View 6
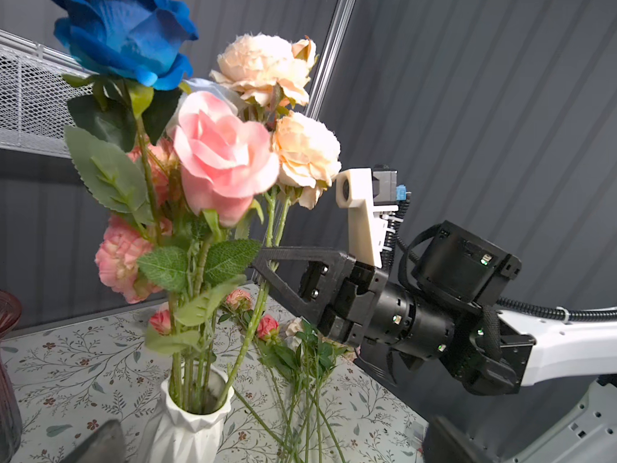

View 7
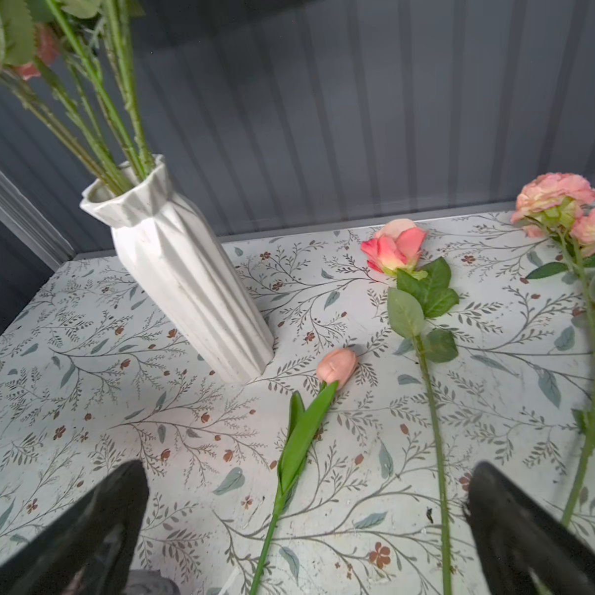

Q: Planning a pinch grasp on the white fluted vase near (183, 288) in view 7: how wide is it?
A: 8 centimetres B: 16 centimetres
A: A
